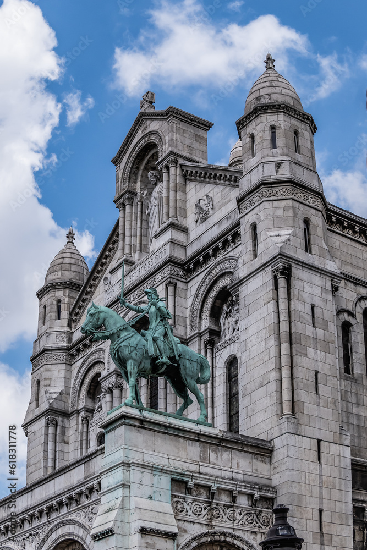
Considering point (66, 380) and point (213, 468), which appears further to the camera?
point (66, 380)

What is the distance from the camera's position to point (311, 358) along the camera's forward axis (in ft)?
105

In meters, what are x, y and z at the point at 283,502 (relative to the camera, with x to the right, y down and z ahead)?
(3.17, 7.21, 29.31)

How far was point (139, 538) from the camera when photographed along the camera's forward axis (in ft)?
84.7

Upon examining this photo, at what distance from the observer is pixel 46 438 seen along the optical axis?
46.0 metres

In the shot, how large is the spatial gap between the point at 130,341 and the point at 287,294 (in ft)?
20.5

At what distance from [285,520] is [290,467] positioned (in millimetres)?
10542

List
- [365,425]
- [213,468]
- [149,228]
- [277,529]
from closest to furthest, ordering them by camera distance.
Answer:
[277,529]
[213,468]
[365,425]
[149,228]

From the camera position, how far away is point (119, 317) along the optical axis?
30750mm

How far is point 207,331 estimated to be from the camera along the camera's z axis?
37812 mm

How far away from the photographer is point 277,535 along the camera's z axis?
1812cm

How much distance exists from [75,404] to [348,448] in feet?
61.3

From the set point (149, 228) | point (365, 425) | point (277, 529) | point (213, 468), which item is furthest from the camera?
point (149, 228)

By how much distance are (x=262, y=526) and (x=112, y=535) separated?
18.5 ft

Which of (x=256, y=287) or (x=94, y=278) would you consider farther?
(x=94, y=278)

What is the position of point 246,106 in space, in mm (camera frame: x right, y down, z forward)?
(2552, -6840, 37656)

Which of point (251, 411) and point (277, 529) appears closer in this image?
point (277, 529)

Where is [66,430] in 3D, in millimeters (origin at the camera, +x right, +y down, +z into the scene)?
(-5865, 7807, 46312)

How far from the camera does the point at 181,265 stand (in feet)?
132

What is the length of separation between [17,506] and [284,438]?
11.7m

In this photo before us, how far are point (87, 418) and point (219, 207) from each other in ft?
43.0

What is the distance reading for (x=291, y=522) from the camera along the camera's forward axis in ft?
94.7

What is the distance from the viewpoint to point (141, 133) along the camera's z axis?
46.9 meters
